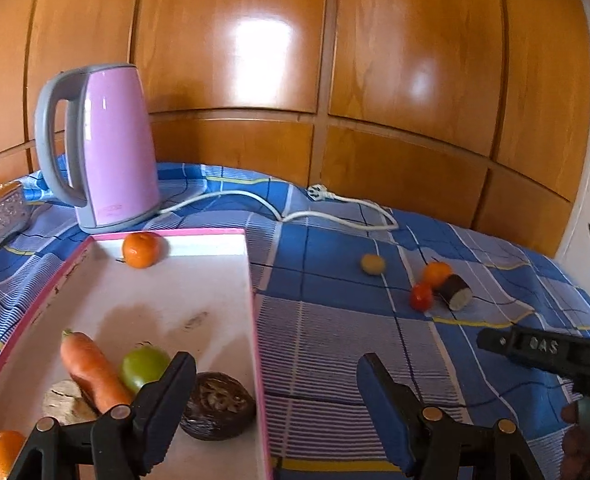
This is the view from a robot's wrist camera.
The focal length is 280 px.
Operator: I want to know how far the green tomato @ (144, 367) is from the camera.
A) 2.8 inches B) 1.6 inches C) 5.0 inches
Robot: C
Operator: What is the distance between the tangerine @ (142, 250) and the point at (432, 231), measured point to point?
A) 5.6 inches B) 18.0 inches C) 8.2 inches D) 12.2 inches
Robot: B
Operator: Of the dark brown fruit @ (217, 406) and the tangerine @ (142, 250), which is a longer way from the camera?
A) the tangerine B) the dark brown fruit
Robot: A
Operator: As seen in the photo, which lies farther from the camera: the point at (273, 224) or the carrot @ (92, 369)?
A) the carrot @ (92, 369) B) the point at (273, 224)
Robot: B
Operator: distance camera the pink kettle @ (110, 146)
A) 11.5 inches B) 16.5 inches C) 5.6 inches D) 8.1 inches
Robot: A
